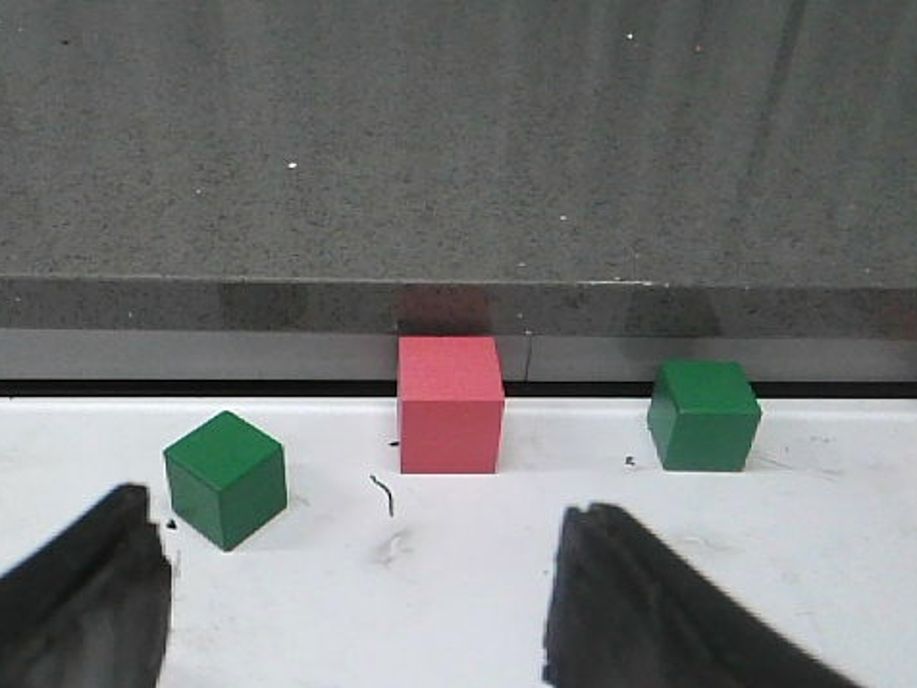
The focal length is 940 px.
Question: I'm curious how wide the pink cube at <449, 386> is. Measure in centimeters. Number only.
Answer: 5.9

